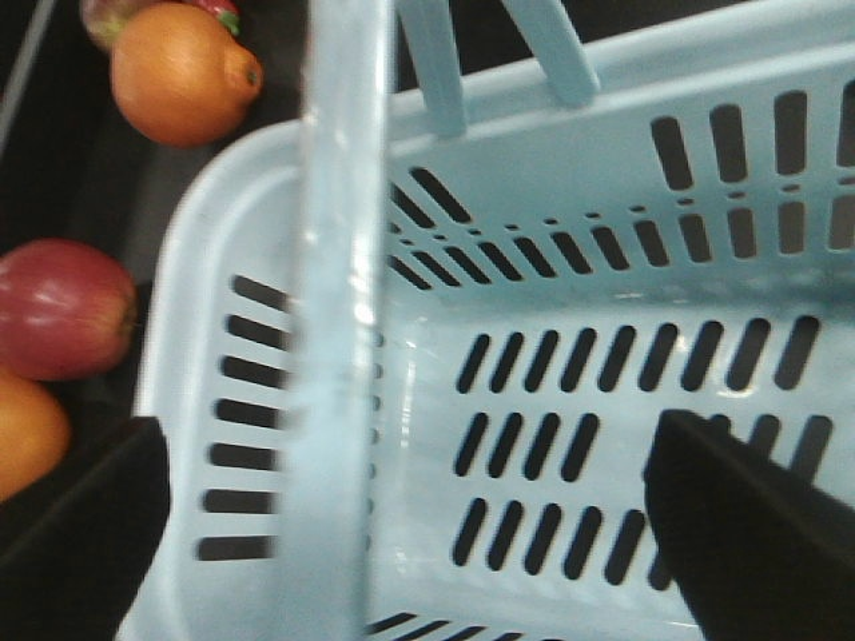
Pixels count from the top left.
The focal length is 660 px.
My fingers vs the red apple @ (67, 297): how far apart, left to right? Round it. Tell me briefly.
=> To be in line with the red apple @ (67, 297), the fingertips should slide 21 cm left.
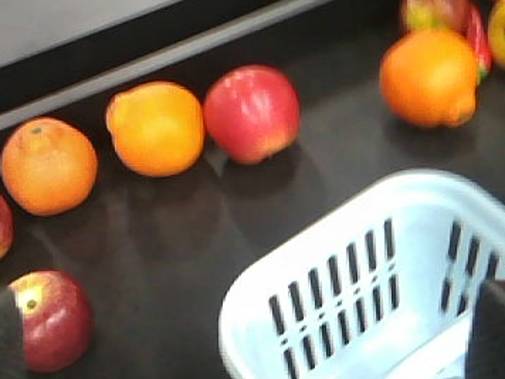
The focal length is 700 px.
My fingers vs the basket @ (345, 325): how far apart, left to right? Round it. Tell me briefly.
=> To be in line with the basket @ (345, 325), the fingertips should slide 8 cm right.
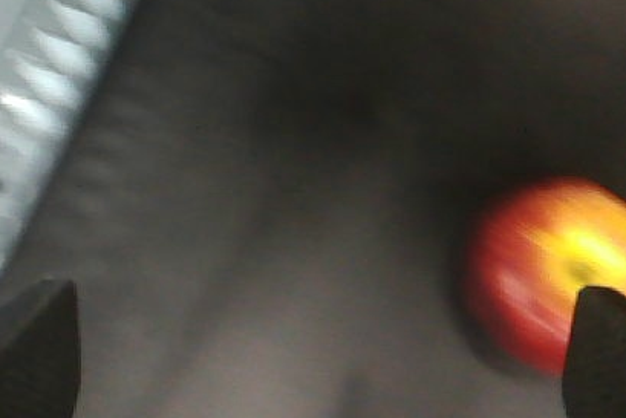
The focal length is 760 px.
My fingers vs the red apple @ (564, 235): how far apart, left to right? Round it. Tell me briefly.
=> To be in line with the red apple @ (564, 235), the fingertips should slide 10 cm right.
